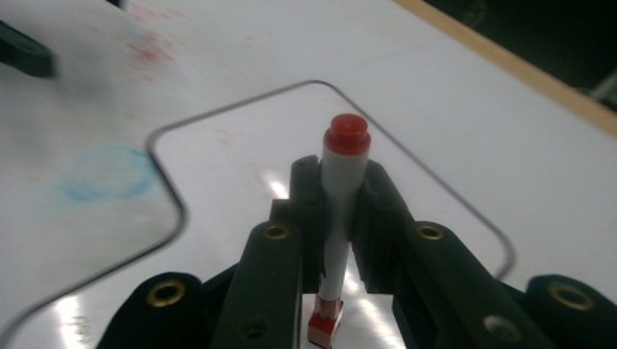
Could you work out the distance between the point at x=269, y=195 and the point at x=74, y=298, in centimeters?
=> 10.8 centimeters
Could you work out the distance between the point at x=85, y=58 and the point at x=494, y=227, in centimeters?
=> 33.6 centimeters
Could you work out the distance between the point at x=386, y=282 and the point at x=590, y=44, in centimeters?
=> 173.0 centimeters
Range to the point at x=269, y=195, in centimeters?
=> 19.6 centimeters
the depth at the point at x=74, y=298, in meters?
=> 0.145 meters
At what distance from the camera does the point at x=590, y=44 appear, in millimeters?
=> 1273 millimeters
